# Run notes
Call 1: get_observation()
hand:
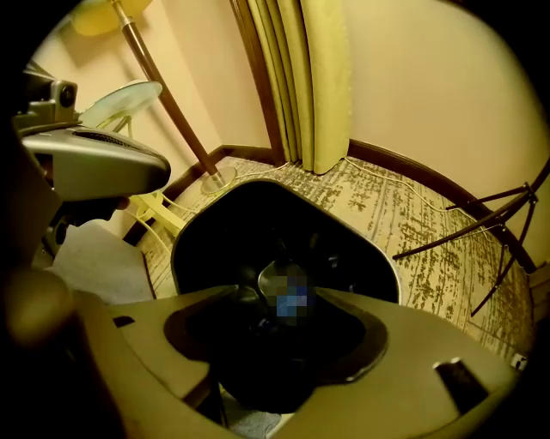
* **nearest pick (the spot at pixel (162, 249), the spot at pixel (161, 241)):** the spot at pixel (161, 241)
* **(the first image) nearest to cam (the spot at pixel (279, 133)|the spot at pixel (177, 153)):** the spot at pixel (279, 133)
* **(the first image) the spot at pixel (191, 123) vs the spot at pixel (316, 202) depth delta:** 141 millimetres
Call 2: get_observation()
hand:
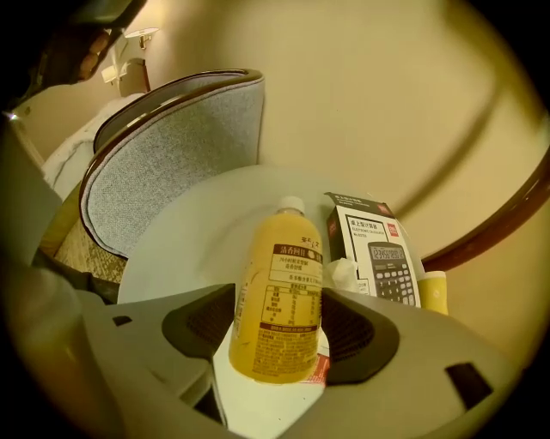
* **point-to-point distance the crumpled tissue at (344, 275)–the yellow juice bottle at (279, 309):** 80 millimetres
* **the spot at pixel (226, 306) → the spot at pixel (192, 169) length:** 289 millimetres
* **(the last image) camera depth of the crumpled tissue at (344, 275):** 112 millimetres
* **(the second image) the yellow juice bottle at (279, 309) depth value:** 64 millimetres
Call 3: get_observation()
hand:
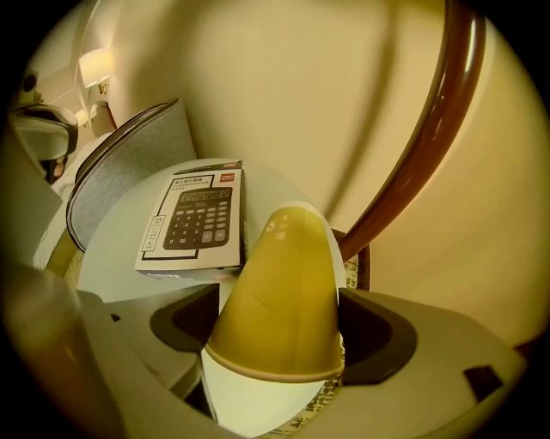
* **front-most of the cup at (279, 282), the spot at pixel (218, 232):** the cup at (279, 282)
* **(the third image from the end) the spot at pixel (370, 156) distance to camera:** 595 millimetres
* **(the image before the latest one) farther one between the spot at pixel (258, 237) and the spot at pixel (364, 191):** the spot at pixel (364, 191)
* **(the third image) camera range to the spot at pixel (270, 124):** 423 millimetres
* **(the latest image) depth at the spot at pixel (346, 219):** 662 millimetres
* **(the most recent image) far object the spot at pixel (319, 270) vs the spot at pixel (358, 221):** the spot at pixel (358, 221)
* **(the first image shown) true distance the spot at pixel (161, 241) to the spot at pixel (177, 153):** 679 millimetres
